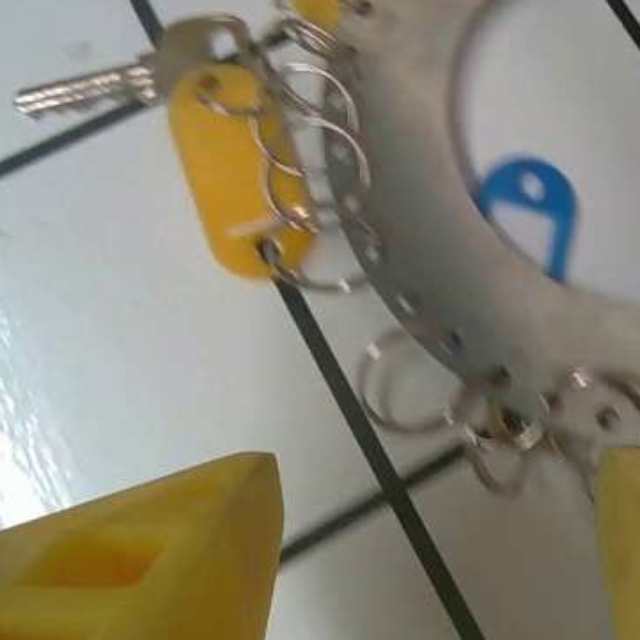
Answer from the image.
Query: Which way in the image would the yellow key tag @ [220, 158] need to slide to cover the blue tag @ [527, 185], left or right?
Result: Right
Query: Counting the yellow key tag @ [220, 158] and the blue tag @ [527, 185], how many lie further left in the image than the blue tag @ [527, 185]: none or one?
Result: One
